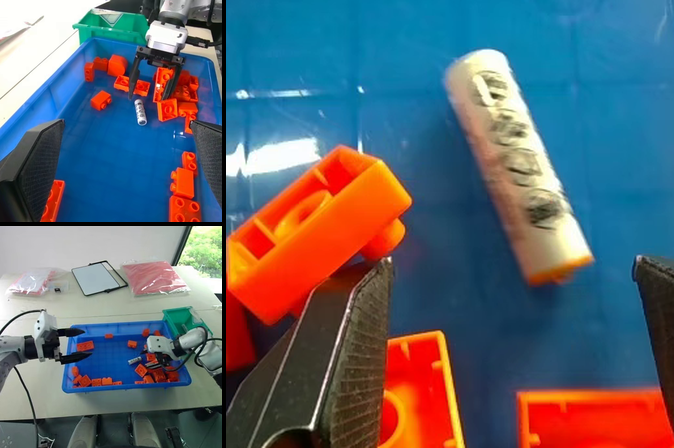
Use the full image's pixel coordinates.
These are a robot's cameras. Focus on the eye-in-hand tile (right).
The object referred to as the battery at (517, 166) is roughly 2.2 in long.
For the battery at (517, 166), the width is 0.6 in.
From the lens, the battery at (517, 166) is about 4.4 in away.
